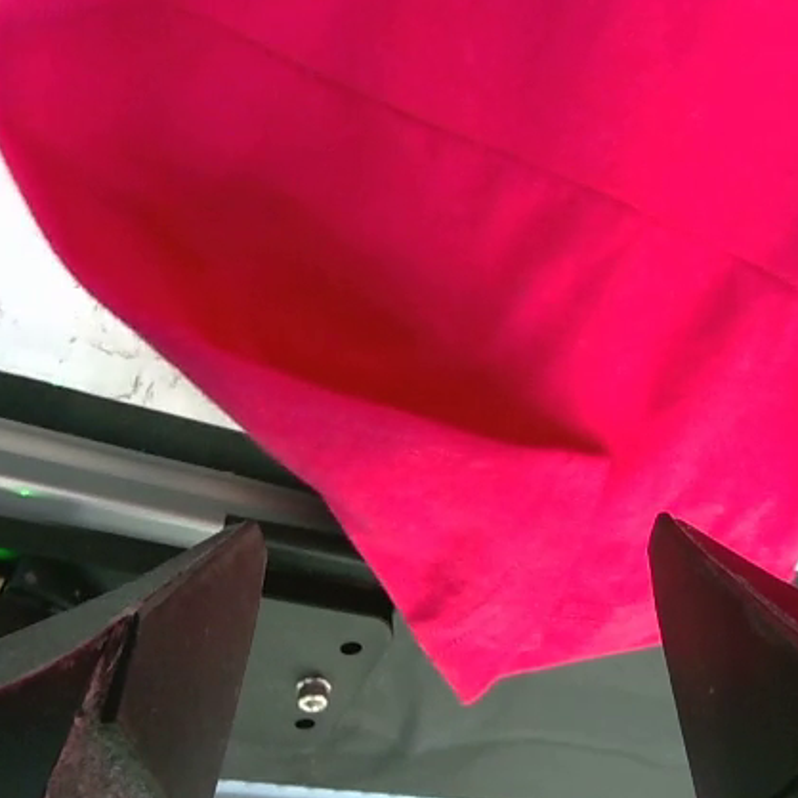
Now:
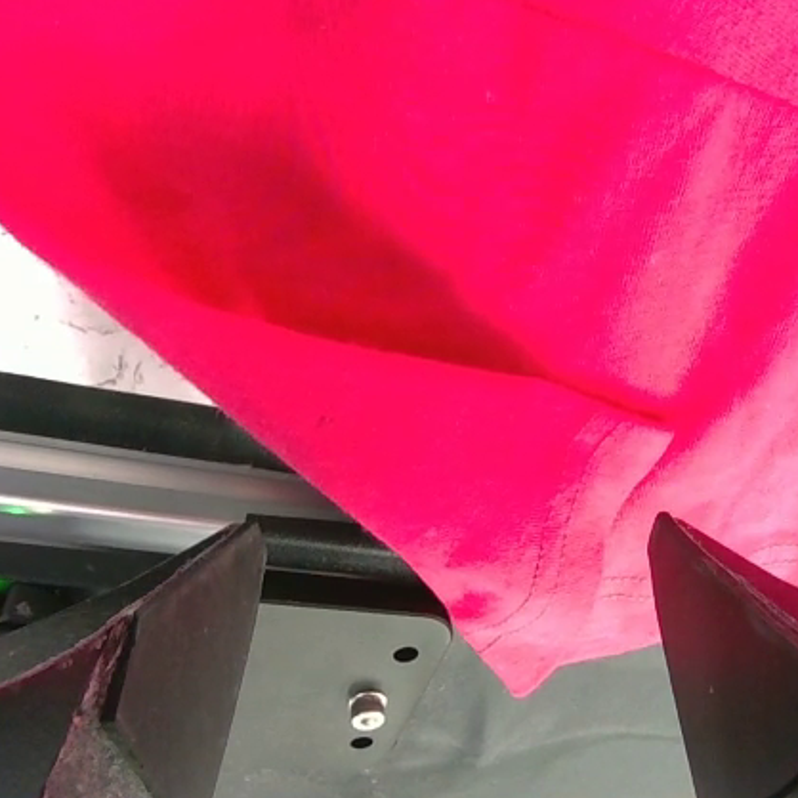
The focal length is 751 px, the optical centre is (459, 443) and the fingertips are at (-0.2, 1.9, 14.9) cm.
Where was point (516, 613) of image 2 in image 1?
[470, 619]
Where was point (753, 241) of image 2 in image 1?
[665, 335]
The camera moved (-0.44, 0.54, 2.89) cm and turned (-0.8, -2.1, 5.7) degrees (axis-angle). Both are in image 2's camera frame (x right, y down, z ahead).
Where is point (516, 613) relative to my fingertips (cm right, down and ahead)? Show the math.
Match in image 1: (470, 619)
Lens distortion: small
Corrected for the turn = (470, 619) rotated by (0.8, 2.1, -5.7) degrees = (514, 605)
Disparity in y = 605 − 613 = -8 px, too small to triangulate
Depth ≈ 17.4 cm
Right of the camera = (x − centre x) × depth ÷ focal length = (516 − 459) × 17.4 ÷ 751 = 1.3 cm
Down from the camera = (y − centre y) × depth ÷ focal length = (613 − 443) × 17.4 ÷ 751 = 3.9 cm
Offset = (right, down, depth) − fingertips = (1.3, 3.9, 17.4) − (-0.2, 1.9, 14.9) = (1.5, 2.0, 2.5) cm
Between the fingers? no
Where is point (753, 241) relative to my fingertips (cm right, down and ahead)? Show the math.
Match in image 1: (665, 335)
Lens distortion: small
Corrected for the turn = (665, 335) rotated by (0.8, 2.1, -5.7) degrees = (683, 302)
Disparity in x = 683 − 753 = -70 px
Pixels from centre = 683 − 459 = 224 px
Depth = (focal length × move right − pixels from centre × move ahead) ÷ disparity = (751 × (-0.44) − 224 × 2.89) ÷ (-70) = (-330.44 − 647.36) ÷ (-70) = -977.8 ÷ (-70) = 14.0 cm
Right of the camera = (x − centre x) × depth ÷ focal length = (753 − 459) × 14.0 ÷ 751 = 5.5 cm
Down from the camera = (y − centre y) × depth ÷ focal length = (241 − 443) × 14.0 ÷ 751 = -3.8 cm
Offset = (right, down, depth) − fingertips = (5.5, -3.8, 14.0) − (-0.2, 1.9, 14.9) = (5.7, -5.7, -0.9) cm
Between the fingers? no
